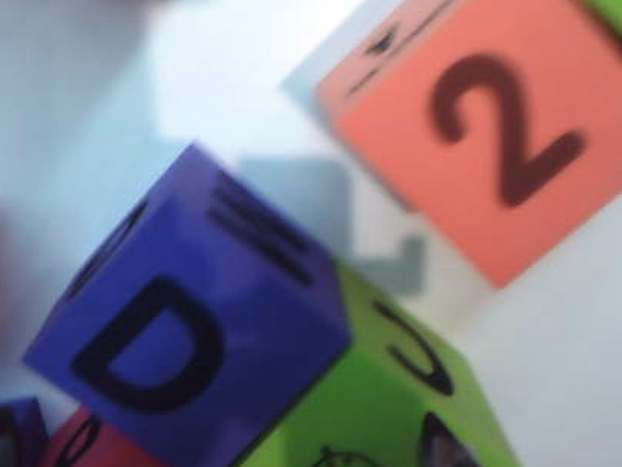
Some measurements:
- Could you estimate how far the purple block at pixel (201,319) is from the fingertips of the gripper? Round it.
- 0.05 m
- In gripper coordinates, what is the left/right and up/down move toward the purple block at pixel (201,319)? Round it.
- left by 0.01 m and down by 0.02 m
